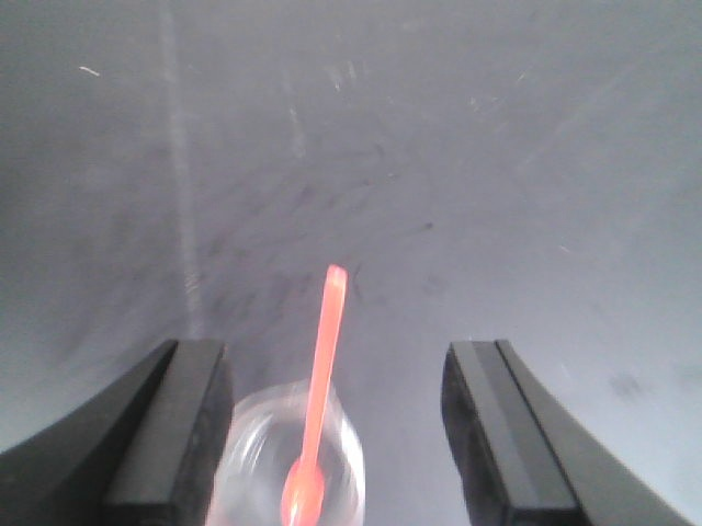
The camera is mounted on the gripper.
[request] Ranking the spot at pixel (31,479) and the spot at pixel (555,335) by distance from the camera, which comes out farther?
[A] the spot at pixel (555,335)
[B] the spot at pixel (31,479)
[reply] A
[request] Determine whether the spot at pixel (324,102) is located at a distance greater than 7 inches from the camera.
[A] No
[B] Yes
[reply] B
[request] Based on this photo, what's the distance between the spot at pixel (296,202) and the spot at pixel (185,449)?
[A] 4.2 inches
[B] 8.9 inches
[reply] B
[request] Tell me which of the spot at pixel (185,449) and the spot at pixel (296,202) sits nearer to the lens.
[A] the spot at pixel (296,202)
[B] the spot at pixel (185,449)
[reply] B
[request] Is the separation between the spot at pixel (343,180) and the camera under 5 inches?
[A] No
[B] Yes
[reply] A
